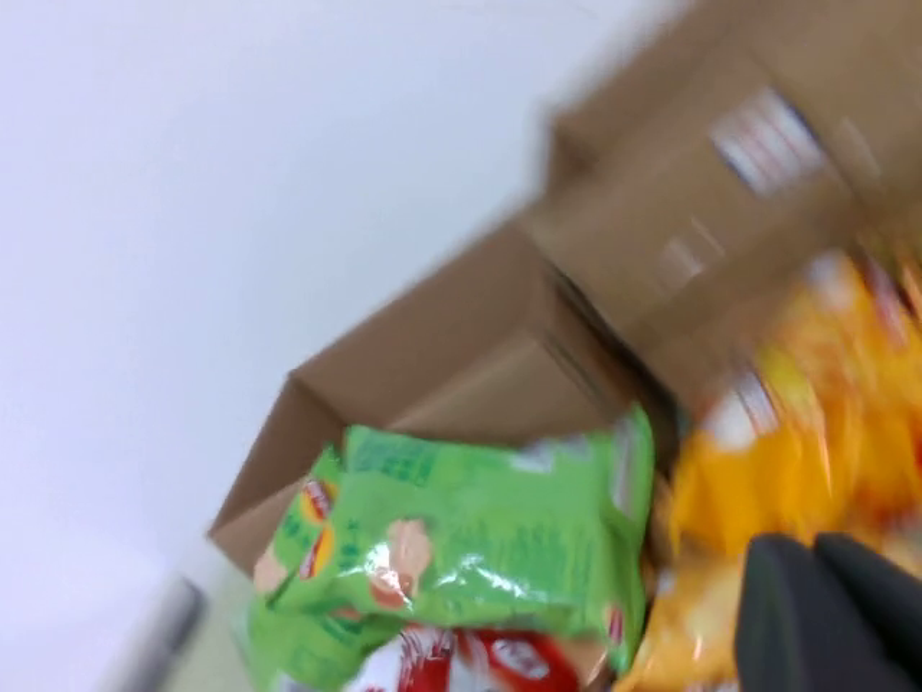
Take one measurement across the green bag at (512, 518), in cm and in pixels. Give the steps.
True size ≈ 16.8 cm
Endpoints: (341, 487), (640, 541)
Size in pixels = √((640 − 341)² + (541 − 487)²) = 304 px
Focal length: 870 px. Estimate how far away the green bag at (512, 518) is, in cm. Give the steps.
Depth = focal length × true size / size in pixels = 870 × 16.8 / 304 = 48.1 cm
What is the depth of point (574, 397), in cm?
51.3
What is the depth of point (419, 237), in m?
0.717
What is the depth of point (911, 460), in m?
0.398
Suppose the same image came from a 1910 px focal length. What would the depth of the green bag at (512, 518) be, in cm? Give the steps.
Depth = focal length × true size / size in pixels = 1910 × 16.8 / 304 = 105.6 cm
